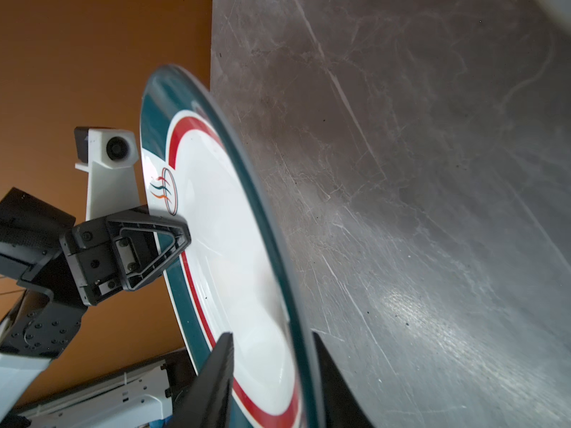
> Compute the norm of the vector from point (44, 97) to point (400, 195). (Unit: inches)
24.9
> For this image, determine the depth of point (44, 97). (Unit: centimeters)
42.5
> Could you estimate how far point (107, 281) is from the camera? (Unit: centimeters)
20.0
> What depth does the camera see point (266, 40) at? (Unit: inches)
14.0
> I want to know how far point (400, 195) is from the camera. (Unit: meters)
0.213
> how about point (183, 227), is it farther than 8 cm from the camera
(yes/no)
Yes
